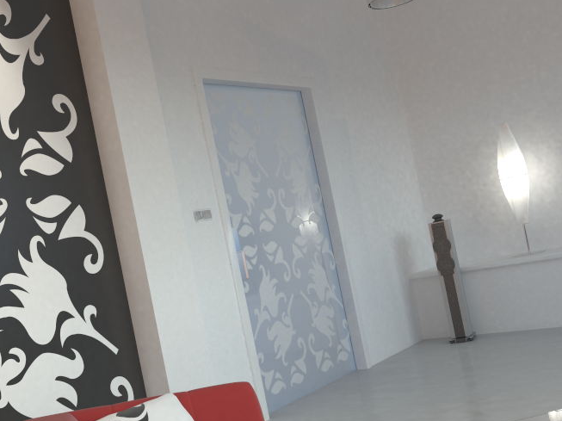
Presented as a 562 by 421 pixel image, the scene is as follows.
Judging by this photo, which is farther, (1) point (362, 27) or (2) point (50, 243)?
(1) point (362, 27)

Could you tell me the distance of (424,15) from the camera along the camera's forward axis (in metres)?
7.88

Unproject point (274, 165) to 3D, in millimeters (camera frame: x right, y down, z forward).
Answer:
(-57, -360, 6169)

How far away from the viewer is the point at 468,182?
305 inches

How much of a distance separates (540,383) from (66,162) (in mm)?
3250

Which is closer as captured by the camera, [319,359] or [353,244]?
[319,359]

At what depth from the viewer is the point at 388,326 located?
700 cm

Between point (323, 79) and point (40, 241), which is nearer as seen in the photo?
point (40, 241)

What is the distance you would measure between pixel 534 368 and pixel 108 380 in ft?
9.70

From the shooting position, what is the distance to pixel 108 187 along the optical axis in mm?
4543

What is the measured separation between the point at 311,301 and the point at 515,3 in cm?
352

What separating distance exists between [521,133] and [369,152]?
58.1 inches

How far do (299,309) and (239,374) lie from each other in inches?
40.4

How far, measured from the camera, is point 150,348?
446cm

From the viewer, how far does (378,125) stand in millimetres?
7562

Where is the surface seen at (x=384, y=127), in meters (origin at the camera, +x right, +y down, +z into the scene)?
(1.03, -0.82, 7.66)

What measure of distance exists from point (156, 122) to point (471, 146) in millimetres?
4007

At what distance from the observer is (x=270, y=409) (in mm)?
5561

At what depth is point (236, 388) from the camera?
308cm

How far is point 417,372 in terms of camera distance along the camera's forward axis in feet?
19.6

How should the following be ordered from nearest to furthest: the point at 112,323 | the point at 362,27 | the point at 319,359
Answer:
the point at 112,323 < the point at 319,359 < the point at 362,27

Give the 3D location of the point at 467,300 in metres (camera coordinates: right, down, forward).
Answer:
(1.76, 0.85, 7.22)

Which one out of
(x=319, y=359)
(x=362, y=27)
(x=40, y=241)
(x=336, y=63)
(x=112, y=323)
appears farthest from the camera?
(x=362, y=27)
